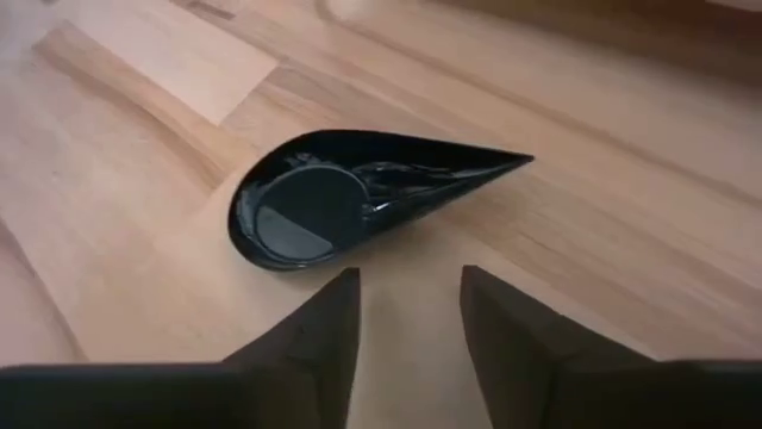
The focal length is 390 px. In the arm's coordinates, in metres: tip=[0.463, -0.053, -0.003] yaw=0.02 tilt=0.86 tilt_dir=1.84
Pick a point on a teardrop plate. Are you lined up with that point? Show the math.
Teardrop plate: pixel (345, 199)
Spot straight below the gripper: (422, 292)
Gap right in the image ≈ -0.018 m
Gap up in the image ≈ 0.023 m
Image right, in the arm's axes = (cos(yaw), sin(yaw)) = (cos(0.02), sin(0.02)) = (1.000, 0.020)
Image up, in the arm's axes = (-sin(yaw), cos(yaw)) = (-0.020, 1.000)
Move = gap right · image right + gap up · image up = -0.018 · (1.000, 0.020) + 0.023 · (-0.020, 1.000) = (-0.018, 0.023) m
New position = tip + move = (0.463, -0.053) + (-0.018, 0.023) = (0.445, -0.030) m
Distance to move = √((-0.018)² + 0.023²) = 0.029 m
Lined up (within 0.02 m)? 0.029 ≥ 0.02, so no
